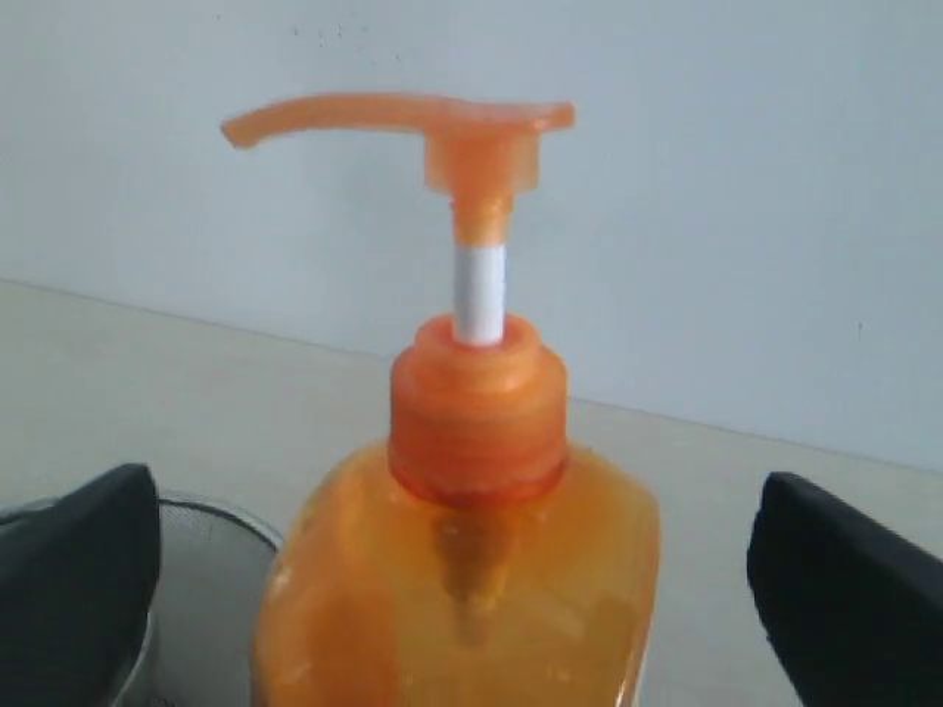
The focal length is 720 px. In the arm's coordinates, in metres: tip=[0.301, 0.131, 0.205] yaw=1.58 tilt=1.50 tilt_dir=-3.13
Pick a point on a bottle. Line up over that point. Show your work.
Bottle: pixel (479, 427)
Spot straight below the gripper: (470, 639)
Gap right in the picture ≈ 0.003 m
Gap up in the picture ≈ 0.014 m
Picture right, in the arm's axes = (cos(yaw), sin(yaw)) = (cos(1.58), sin(1.58)) = (-0.009, 1.000)
Picture up, in the arm's axes = (-sin(yaw), cos(yaw)) = (-1.000, -0.009)
Move = gap right × picture right + gap up × picture up = 0.003 × (-0.009, 1.000) + 0.014 × (-1.000, -0.009) = (-0.014, 0.003) m
Target = tip + move = (0.301, 0.131) + (-0.014, 0.003) = (0.287, 0.134) m
Distance to move = √((-0.014)² + 0.003²) = 0.014 m
Lined up before moving (within 0.02 m)? 0.014 < 0.02, so yes
